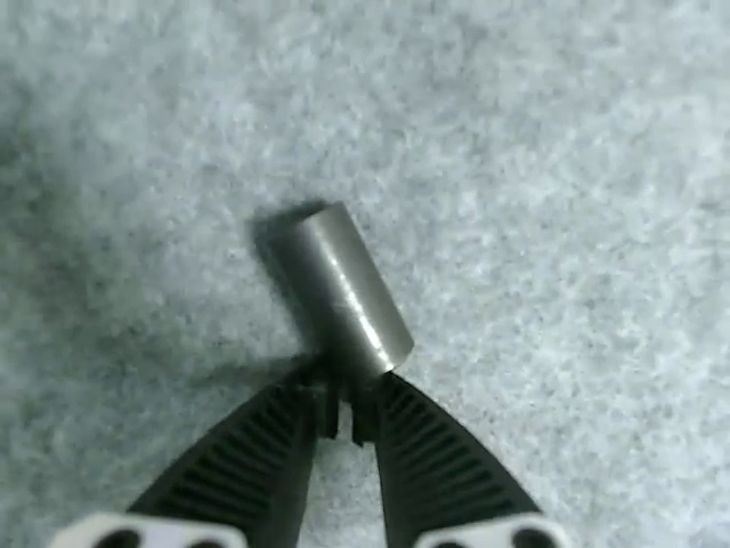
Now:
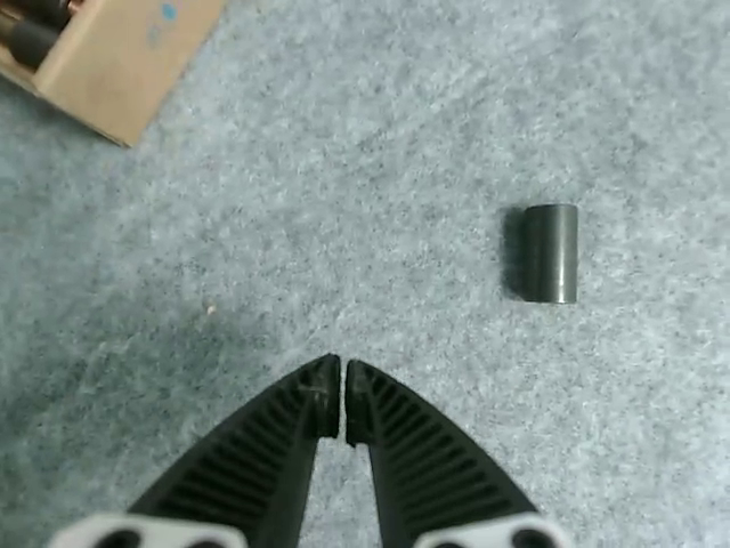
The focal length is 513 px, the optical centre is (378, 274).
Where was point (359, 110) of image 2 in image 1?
out of view
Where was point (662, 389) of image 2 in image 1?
[576, 429]
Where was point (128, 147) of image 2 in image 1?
out of view
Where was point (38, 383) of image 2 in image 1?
out of view
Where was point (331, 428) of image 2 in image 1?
on the gripper
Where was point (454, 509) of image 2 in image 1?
on the gripper
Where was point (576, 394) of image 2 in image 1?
hidden
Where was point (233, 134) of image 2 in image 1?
out of view
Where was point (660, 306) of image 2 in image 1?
[556, 307]
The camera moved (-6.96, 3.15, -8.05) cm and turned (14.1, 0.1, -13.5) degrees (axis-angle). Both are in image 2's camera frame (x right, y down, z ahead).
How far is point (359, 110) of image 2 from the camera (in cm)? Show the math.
Same point in image 1: out of view, so can't triangulate
Depth ≈ 19.5 cm
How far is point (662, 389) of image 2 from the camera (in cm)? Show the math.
Same point in image 1: (576, 429)
Lens distortion: small
Corrected for the turn = (576, 429) rotated by (-14.1, -0.1, 13.5) degrees = (537, 630)
Parallax in y = 630 - 389 = 241 px
Pixels from centre = 630 - 274 = 356 px
Depth = (focal length · move down - pixels from centre · move ahead) / parallax = (513 · 3.15 - 356 · (-8.05)) / 241 = (1615.95 - (-2865.8)) / 241 = 4481.75 / 241 = 18.6 cm
